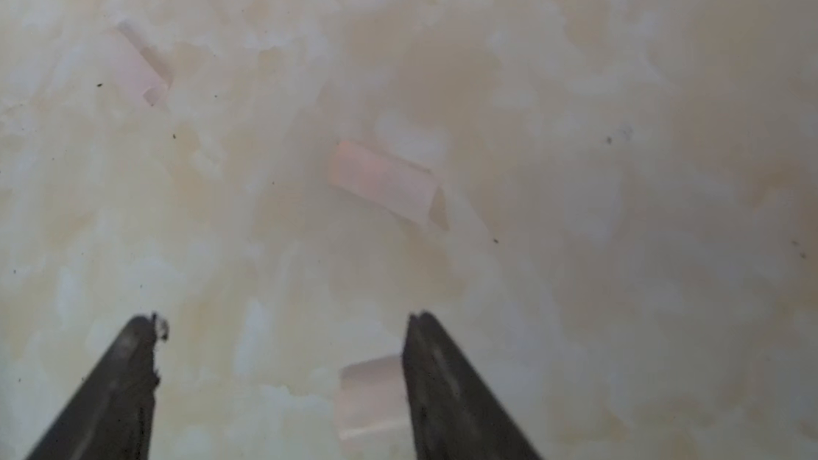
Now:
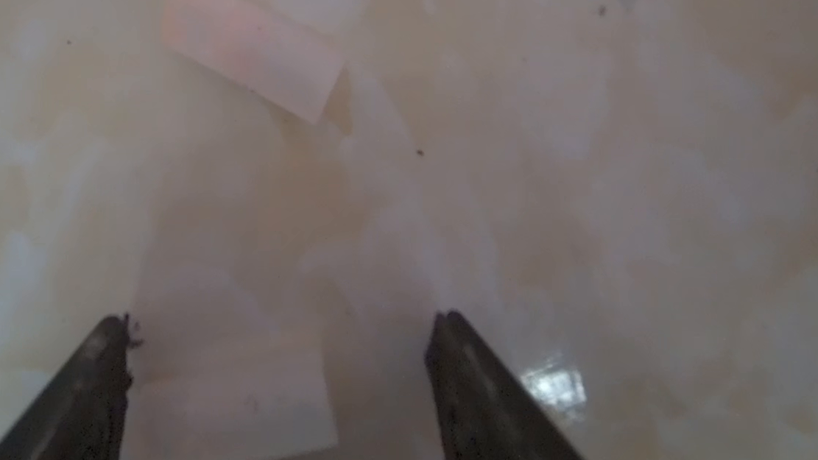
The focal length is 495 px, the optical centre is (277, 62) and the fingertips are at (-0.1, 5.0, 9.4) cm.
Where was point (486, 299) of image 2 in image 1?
[552, 340]
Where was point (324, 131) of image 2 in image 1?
[431, 229]
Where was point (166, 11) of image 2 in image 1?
[327, 161]
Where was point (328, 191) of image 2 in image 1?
[438, 268]
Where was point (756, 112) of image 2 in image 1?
[733, 203]
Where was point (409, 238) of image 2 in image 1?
[494, 299]
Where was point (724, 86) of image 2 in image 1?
[706, 186]
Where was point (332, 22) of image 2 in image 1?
[428, 160]
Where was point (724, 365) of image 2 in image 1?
[739, 387]
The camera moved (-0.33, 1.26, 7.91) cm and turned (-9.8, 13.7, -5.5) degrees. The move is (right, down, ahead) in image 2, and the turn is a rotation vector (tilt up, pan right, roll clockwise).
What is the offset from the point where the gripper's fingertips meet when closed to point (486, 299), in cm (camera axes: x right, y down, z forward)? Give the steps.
Match in image 1: (552, 340)
Lens distortion: small
Corrected for the turn = (552, 340) rotated by (9.8, -13.7, 5.5) degrees = (380, 235)
Parallax in x = 380 − 486 = -106 px
Pixels from centre = 380 − 277 = 103 px
Depth = (focal length × move right − pixels from centre × move ahead) ÷ parallax = (495 × (-0.33) − 103 × 7.91) ÷ (-106) = (-163.35 − 814.73) ÷ (-106) = -978.08 ÷ (-106) = 9.2 cm
Right of the camera ≈ 3.9 cm
Down from the camera ≈ 4.2 cm
Offset = (right, down, depth) − fingertips = (3.9, 4.2, 9.2) − (-0.1, 5.0, 9.4) = (4.0, -0.8, -0.2) cm
Is that point where the fingertips would close? maybe
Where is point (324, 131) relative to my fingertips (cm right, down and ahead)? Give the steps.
Match in image 1: (431, 229)
Lens distortion: small, but non-square pixels can throw off triangulation
Estimated depth ≈ 10.5 cm
Right of the camera = (x − centre x) × depth ÷ focal length = (324 − 277) × 10.5 ÷ 495 = 1.0 cm
Down from the camera = (y − centre y) × depth ÷ focal length = (131 − 62) × 10.5 ÷ 495 = 1.5 cm
Offset = (right, down, depth) − fingertips = (1.0, 1.5, 10.5) − (-0.1, 5.0, 9.4) = (1.1, -3.5, 1.1) cm
Is that point where the fingertips would close? no
